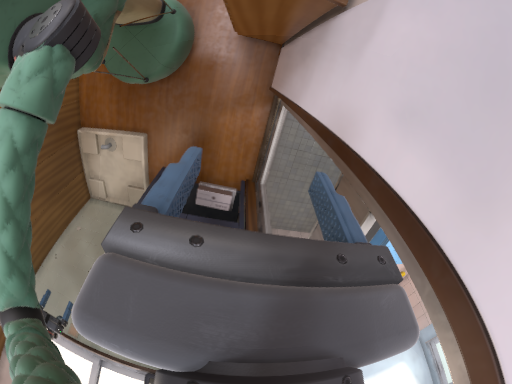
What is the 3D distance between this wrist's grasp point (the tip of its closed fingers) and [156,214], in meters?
0.099

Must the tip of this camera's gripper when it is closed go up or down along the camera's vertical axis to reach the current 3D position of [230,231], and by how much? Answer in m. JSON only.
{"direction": "down", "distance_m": 0.030}

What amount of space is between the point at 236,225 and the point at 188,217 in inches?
9.80

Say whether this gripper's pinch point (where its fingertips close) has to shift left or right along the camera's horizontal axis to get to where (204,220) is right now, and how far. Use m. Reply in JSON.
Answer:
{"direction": "left", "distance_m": 0.262}

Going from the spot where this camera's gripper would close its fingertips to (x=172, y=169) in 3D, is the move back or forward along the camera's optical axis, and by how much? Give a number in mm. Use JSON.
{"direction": "back", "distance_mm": 43}

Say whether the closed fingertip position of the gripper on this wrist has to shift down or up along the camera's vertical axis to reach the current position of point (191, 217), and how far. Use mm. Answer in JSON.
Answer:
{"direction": "down", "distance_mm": 146}

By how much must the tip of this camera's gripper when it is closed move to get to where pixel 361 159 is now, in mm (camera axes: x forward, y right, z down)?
(46, 114, -19)

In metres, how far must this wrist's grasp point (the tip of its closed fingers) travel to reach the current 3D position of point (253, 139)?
1.114

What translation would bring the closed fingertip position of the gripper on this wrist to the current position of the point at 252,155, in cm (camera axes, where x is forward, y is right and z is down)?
(113.1, -2.5, -22.0)

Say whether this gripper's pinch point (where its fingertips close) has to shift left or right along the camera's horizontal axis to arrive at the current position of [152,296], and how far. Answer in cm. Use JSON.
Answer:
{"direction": "left", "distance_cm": 2.7}

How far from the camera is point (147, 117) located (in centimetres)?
109.1

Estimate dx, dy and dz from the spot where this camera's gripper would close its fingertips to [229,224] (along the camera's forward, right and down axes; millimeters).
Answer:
(848, -136, 182)

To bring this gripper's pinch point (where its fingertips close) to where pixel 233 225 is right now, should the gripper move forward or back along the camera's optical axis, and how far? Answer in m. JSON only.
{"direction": "forward", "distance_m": 0.849}

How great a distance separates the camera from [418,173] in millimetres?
119

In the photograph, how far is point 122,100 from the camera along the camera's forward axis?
100.3 cm

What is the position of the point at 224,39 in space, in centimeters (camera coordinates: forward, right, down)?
(86.7, -17.3, -83.9)

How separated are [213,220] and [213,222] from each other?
0.015m

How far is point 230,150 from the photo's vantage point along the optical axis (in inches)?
49.49

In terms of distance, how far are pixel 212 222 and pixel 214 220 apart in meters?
0.019

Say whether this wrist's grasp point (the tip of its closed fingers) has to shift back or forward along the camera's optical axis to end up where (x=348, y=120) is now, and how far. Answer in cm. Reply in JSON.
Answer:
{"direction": "forward", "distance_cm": 8.0}
